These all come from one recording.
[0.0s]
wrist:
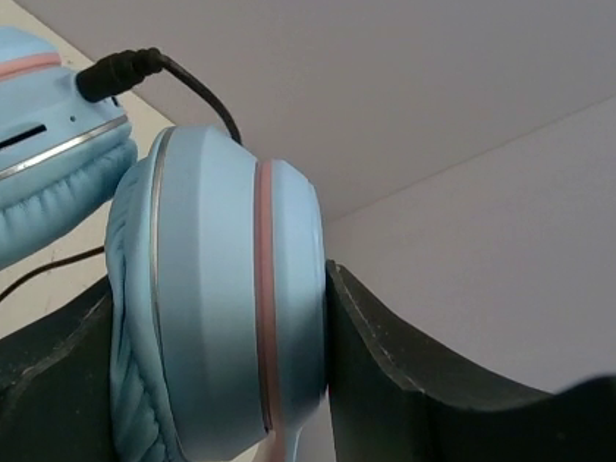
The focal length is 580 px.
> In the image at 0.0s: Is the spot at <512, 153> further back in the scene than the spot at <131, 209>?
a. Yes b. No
a
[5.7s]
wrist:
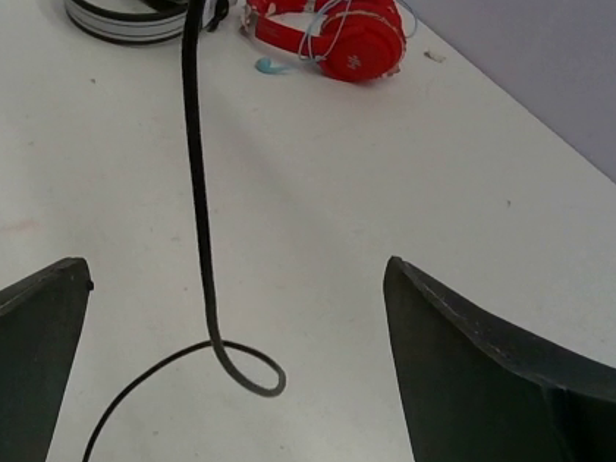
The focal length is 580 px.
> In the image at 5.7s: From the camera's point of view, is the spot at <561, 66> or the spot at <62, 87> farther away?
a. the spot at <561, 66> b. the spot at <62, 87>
a
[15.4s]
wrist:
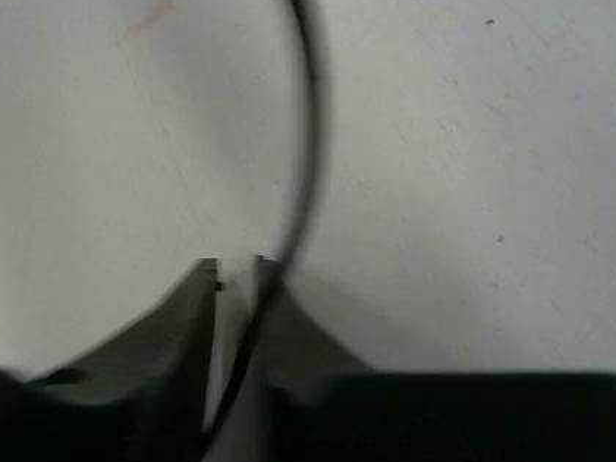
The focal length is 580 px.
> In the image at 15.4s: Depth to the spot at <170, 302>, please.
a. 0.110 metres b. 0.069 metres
a
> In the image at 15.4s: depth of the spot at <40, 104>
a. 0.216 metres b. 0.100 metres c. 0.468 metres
a
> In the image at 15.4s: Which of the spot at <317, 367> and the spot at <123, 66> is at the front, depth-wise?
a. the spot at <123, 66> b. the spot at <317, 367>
b
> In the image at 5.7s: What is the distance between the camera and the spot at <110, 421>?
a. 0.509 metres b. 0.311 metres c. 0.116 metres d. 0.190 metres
b
